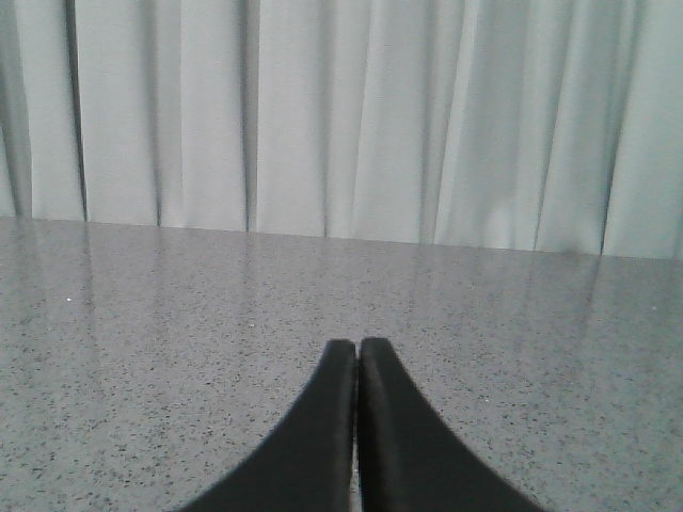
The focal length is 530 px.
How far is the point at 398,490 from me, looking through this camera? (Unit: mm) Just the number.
66
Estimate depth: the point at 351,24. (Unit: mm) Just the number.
711
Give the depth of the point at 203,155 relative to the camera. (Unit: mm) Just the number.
749
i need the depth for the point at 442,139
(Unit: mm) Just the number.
738
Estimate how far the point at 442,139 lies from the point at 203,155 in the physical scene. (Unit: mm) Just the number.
337
